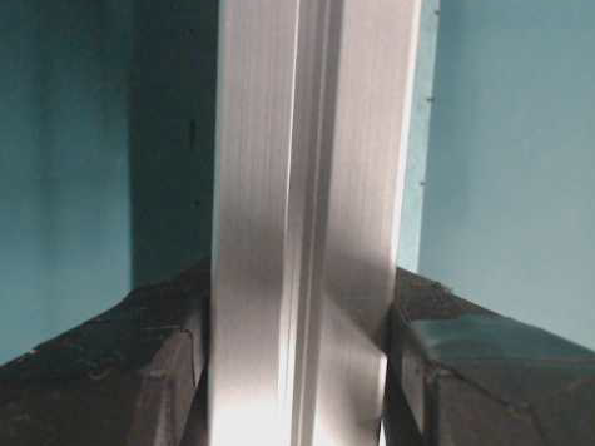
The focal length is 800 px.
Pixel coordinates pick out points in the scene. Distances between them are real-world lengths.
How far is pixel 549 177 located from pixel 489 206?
1.4 centimetres

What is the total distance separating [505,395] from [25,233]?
0.117m

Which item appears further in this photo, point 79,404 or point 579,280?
point 579,280

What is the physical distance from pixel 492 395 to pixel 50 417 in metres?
0.056

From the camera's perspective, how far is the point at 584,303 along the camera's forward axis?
7.06 inches

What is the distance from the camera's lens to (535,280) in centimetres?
17.8

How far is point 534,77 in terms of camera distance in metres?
0.166

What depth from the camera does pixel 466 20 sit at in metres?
0.164

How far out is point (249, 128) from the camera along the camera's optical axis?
11.6cm

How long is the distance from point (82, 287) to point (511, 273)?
97 millimetres

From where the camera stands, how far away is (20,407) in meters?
0.092

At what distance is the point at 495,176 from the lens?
172 millimetres

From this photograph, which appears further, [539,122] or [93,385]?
[539,122]

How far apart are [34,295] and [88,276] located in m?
0.014

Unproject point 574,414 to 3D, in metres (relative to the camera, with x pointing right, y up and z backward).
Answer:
(0.033, -0.023, -0.095)

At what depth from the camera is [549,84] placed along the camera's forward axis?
0.167 m

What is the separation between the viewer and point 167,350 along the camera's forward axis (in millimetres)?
118

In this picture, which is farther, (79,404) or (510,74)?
(510,74)

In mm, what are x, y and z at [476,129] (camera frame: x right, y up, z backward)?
(38, 20, -169)

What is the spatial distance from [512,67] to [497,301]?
52 millimetres

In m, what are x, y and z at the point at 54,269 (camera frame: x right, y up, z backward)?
(-0.055, -0.011, -0.180)
